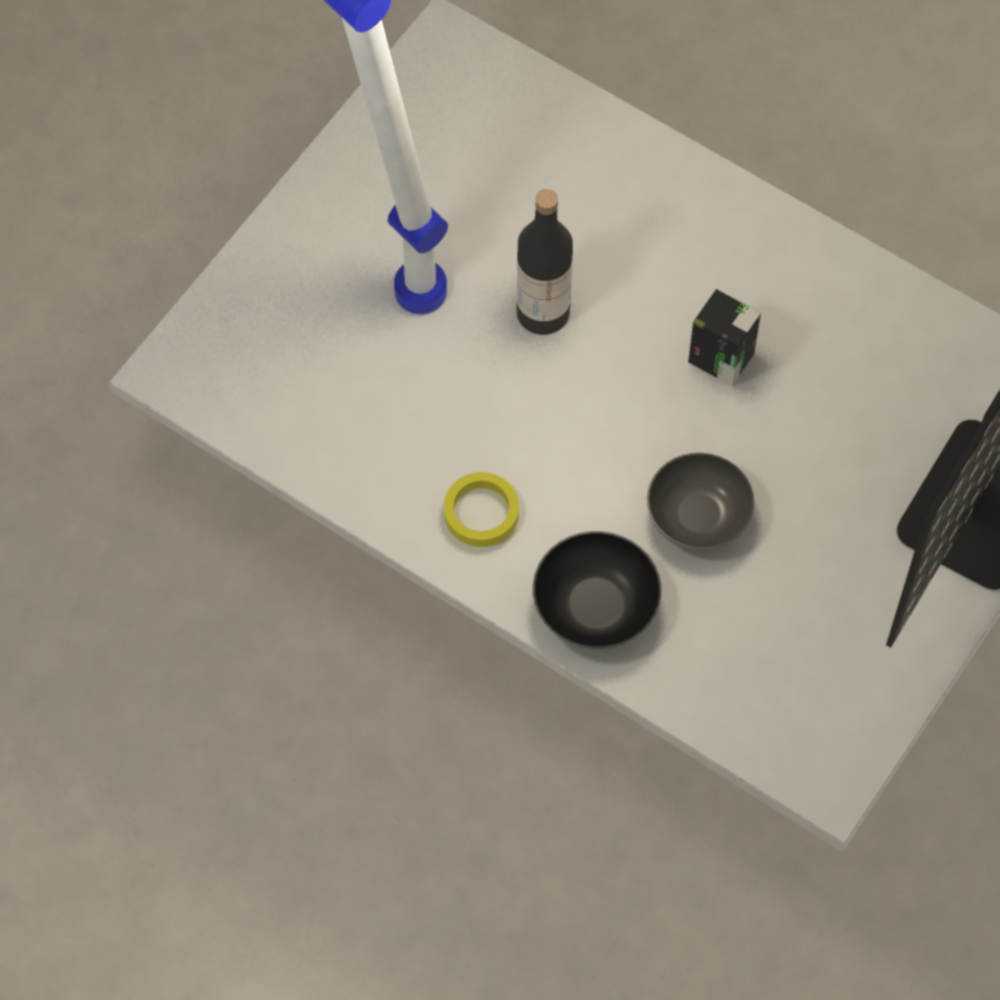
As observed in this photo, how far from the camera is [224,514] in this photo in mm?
4714

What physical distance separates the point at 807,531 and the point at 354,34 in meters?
0.987

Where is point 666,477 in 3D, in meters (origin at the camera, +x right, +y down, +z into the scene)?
(0.228, -0.031, 3.998)

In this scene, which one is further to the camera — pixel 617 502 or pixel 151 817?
pixel 151 817

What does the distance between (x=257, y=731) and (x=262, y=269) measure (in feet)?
2.583

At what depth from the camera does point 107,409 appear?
479.7 centimetres

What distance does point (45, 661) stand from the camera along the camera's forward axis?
460.0cm

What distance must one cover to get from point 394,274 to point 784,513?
0.658 m

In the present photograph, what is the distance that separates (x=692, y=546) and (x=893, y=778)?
0.775m

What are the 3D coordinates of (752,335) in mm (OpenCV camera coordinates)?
(348, -227, 4030)

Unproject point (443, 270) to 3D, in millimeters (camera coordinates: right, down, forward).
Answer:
(-80, -324, 4132)

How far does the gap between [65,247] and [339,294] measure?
37.02 inches

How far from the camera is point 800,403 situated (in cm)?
407.6

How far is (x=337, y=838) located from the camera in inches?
176.07

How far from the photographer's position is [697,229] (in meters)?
4.200

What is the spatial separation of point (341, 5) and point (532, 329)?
0.816 metres

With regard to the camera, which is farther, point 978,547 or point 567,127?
point 567,127

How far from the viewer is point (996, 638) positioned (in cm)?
462.1

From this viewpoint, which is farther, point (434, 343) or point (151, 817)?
point (151, 817)

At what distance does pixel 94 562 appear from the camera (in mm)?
4676

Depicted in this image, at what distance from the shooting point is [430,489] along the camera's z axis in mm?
4016
